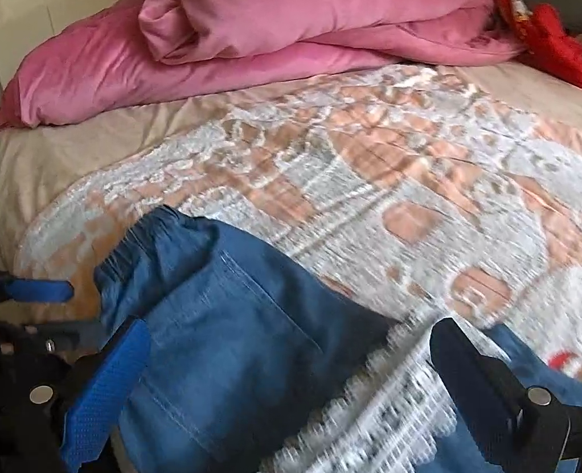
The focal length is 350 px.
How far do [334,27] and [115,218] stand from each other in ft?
1.388

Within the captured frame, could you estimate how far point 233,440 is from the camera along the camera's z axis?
0.180 m

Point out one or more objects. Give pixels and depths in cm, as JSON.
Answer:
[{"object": "pink duvet", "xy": [293, 4], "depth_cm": 41.2}]

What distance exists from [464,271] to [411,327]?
0.102 m

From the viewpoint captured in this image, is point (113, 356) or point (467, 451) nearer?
point (113, 356)

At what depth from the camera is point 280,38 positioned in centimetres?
45.0

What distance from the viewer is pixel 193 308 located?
8.45 inches

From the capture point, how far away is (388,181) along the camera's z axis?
34.4 centimetres

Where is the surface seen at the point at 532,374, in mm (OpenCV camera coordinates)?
(149, 87, 166)

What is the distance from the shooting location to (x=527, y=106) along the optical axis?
1.735 feet

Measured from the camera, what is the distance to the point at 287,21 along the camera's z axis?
0.428 metres

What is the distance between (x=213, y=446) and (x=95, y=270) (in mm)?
154

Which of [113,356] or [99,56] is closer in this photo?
[113,356]

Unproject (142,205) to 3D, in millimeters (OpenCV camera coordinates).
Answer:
(-154, -32, 338)

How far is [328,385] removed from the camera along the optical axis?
0.192m

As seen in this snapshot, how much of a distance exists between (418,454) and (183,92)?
23.16 inches

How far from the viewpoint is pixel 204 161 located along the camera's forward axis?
0.400m

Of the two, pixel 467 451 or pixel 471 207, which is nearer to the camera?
pixel 467 451
